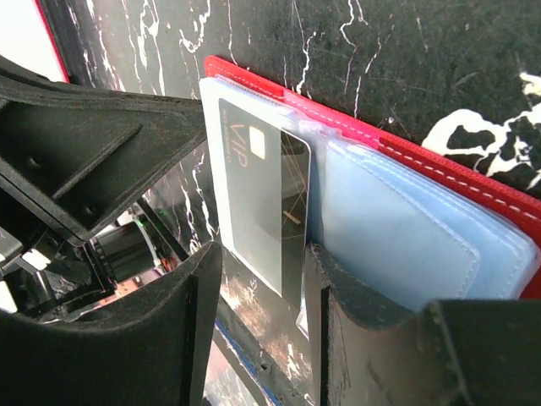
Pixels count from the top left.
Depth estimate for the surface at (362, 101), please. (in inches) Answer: About 4.1 in.
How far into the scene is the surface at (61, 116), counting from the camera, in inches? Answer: About 6.1 in.
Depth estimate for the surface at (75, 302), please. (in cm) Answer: About 35.9 cm.
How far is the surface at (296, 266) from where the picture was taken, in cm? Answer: About 15.3 cm.
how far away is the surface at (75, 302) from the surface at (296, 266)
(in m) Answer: About 0.296 m.
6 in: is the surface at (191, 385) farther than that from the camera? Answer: No.
